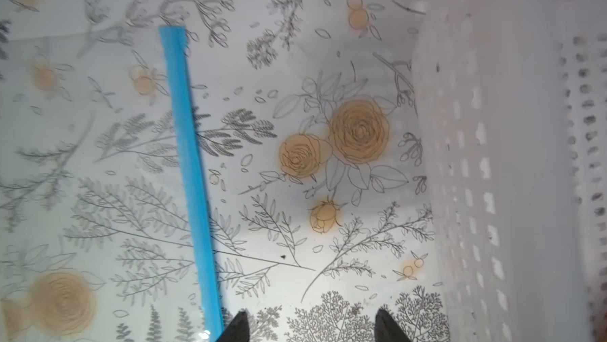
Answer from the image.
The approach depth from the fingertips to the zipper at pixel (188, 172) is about 0.072 m.
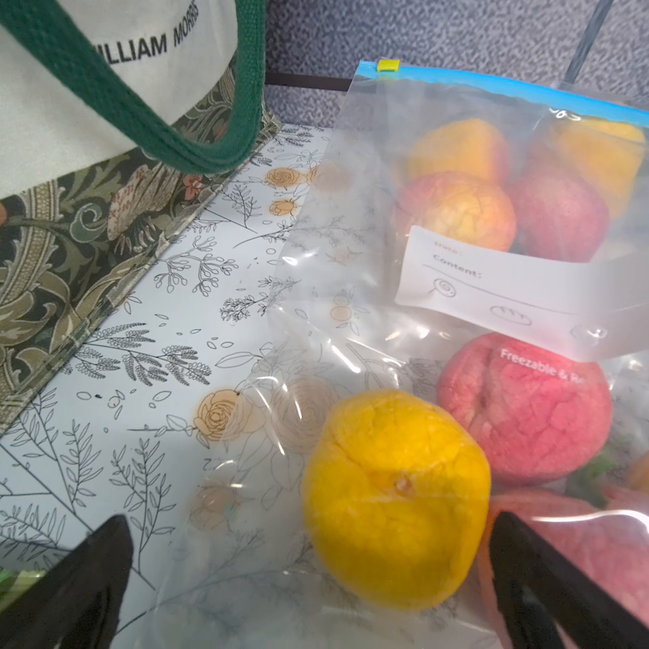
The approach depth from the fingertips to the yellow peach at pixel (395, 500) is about 0.011 m.
